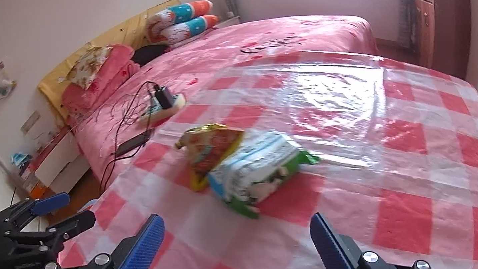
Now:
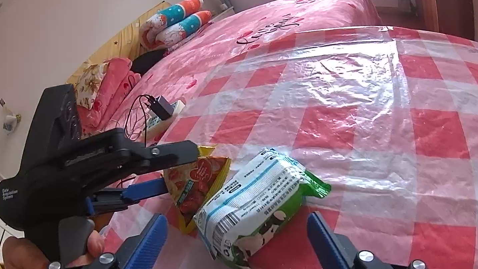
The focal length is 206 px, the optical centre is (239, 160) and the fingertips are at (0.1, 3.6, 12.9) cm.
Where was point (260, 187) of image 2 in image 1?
[269, 150]
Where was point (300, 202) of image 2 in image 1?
[296, 168]
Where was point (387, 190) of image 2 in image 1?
[360, 166]
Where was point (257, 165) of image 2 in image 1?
[266, 137]
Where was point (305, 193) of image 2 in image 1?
[300, 161]
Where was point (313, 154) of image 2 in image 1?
[306, 139]
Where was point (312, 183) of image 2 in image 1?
[307, 154]
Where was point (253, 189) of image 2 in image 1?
[264, 151]
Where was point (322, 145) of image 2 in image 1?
[313, 134]
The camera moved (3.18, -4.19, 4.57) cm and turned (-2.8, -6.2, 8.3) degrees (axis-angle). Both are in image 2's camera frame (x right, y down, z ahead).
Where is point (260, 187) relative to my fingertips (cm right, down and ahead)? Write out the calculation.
Same point in image 1: (269, 150)
Lens distortion: small
With the camera's turn undone = (269, 150) rotated by (2.8, 6.2, -8.3) degrees = (290, 134)
Disparity in y = 134 - 187 = -53 px
Pixels from centre = 134 - 160 = -26 px
Depth = (focal length * move down - pixels from centre * move ahead) / disparity = (206 * (-4.19) - (-26) * 4.57) / (-53) = (-863.14 - (-118.82)) / (-53) = -744.32 / (-53) = 14.0 cm
Right of the camera = (x - centre x) * depth / focal length = (260 - 239) * 14.0 / 206 = 1.4 cm
Down from the camera = (y - centre y) * depth / focal length = (187 - 160) * 14.0 / 206 = 1.8 cm
From the fingertips = (right, down, depth) - fingertips = (1.4, 1.8, 14.0) - (0.1, 3.6, 12.9) = (1.3, -1.8, 1.1) cm
Between the fingers? no
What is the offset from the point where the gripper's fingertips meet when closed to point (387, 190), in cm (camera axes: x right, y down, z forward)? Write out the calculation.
Same point in image 1: (360, 166)
Lens distortion: too large to triangulate
Depth by eye ~ 11.7 cm
Right of the camera ~ 10.5 cm
Down from the camera ~ 2.1 cm
From the fingertips = (right, down, depth) - fingertips = (10.5, 2.1, 11.7) - (0.1, 3.6, 12.9) = (10.4, -1.5, -1.2) cm
Between the fingers? no
